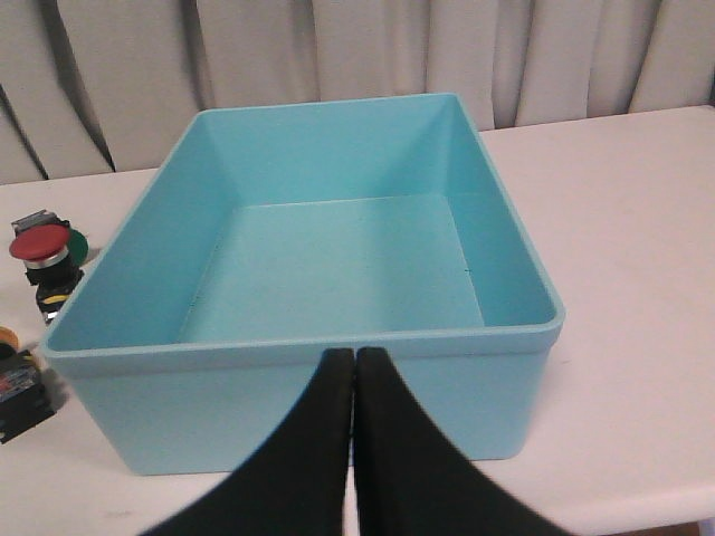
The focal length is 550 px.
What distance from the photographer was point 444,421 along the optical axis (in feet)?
0.92

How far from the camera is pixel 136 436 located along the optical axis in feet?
0.93

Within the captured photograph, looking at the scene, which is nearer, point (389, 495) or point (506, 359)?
point (389, 495)

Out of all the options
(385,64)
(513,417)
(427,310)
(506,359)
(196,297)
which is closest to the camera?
(506,359)

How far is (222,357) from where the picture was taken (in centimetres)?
24.6

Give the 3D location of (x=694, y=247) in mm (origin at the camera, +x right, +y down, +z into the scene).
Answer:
(275, -6, 449)

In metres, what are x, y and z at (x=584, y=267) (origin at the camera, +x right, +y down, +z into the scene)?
(0.183, 0.010, 0.439)

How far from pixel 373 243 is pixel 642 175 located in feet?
0.95

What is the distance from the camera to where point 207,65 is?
0.59m

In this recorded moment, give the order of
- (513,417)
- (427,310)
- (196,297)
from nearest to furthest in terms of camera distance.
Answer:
(513,417)
(427,310)
(196,297)

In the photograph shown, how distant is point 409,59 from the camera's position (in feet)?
2.04

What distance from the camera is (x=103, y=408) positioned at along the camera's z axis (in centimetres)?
26.9

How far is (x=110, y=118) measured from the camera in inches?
23.90

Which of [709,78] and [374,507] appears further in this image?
[709,78]

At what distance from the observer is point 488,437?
288mm

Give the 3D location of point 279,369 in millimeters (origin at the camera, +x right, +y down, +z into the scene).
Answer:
(-34, 52, 250)

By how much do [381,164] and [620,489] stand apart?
0.33 m

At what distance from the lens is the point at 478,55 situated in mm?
604

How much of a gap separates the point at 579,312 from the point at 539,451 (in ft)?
0.42

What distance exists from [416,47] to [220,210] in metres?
0.29

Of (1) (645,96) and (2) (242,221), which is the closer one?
(2) (242,221)

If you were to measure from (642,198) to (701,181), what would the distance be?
70 mm

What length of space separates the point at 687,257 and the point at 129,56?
1.790ft
